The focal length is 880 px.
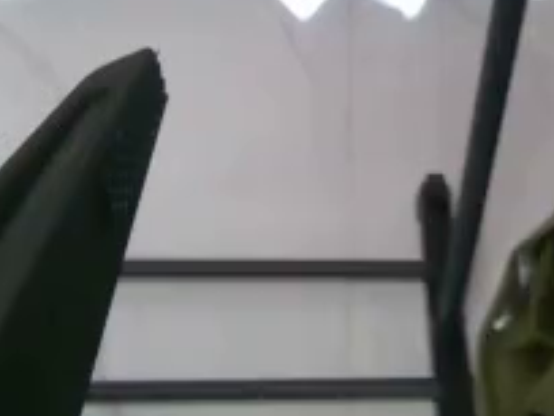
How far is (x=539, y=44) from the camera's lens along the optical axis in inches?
47.80

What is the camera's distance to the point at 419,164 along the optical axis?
1.074 meters

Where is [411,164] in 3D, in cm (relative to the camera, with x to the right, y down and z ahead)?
(16.5, -5.3, 107.5)

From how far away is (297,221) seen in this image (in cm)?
102.4

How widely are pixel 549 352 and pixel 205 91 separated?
785 millimetres

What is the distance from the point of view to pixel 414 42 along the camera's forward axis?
1231 millimetres

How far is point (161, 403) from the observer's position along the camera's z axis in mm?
882

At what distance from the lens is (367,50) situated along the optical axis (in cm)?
122.4

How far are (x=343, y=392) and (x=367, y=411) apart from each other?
29 mm

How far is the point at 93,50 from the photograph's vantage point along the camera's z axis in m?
1.225

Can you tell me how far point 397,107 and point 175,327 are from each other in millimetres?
414

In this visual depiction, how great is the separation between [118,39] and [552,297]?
90.8 cm

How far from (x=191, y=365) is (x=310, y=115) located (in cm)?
37.5

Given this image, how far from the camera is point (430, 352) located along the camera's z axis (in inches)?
34.99

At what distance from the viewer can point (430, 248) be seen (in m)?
0.948

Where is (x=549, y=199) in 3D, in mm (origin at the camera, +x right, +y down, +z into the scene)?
(323, -8, 1022)

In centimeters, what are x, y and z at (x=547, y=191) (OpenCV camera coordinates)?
(32.3, -1.8, 103.0)
